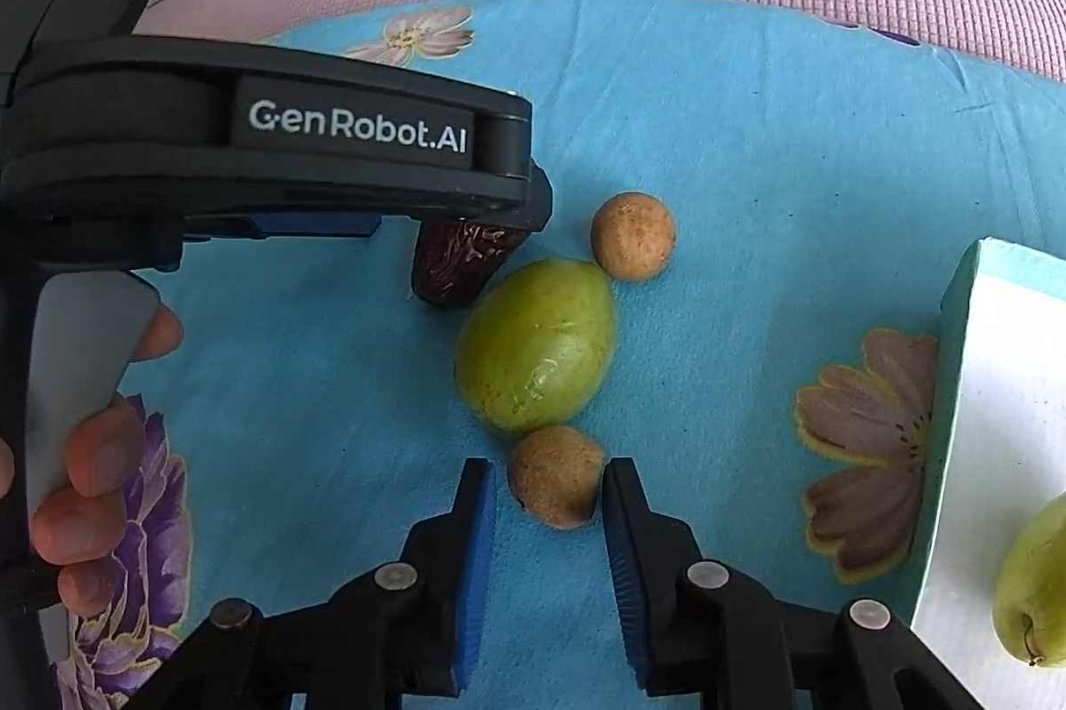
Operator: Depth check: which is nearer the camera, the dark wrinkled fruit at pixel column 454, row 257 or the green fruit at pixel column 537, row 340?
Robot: the green fruit
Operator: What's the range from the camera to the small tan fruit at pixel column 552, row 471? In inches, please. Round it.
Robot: about 5 inches
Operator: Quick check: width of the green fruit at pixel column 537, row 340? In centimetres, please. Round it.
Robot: about 4 centimetres
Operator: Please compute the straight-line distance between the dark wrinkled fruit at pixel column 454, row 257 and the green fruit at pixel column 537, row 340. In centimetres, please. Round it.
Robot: about 5 centimetres
